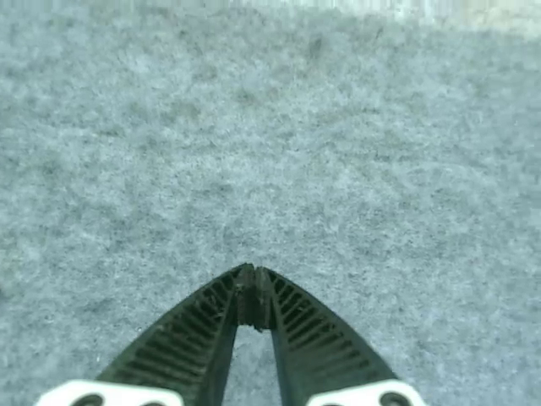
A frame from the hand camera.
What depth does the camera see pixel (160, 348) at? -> 8.7 centimetres
